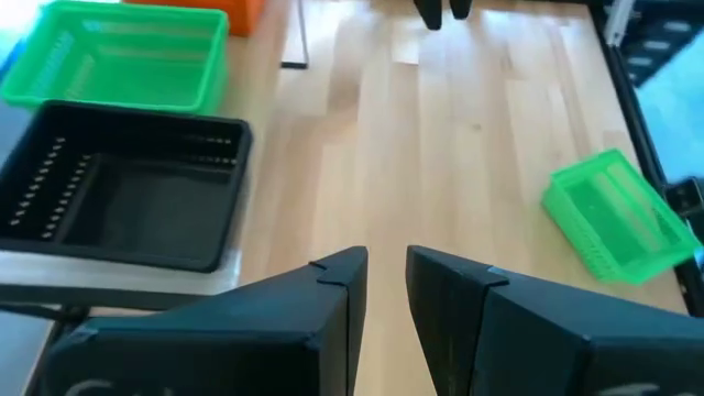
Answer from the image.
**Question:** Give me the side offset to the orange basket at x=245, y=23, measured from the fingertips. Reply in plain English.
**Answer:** Maybe 5 in to the left.

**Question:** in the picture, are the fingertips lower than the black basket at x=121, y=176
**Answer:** Yes.

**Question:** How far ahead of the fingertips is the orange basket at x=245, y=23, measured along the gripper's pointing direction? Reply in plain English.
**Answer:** 13 in ahead.

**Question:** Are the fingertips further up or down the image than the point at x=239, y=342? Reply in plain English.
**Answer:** In the image, the fingertips appear further up.

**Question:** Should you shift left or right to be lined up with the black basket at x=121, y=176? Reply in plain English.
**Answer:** Left, no doubt.

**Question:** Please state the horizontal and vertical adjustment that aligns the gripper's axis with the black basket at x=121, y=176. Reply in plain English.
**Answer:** The gripper should go 9 in to the left and 1 in down.

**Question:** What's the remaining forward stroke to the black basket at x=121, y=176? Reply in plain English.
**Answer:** Roughly 8 in ahead of the tips.

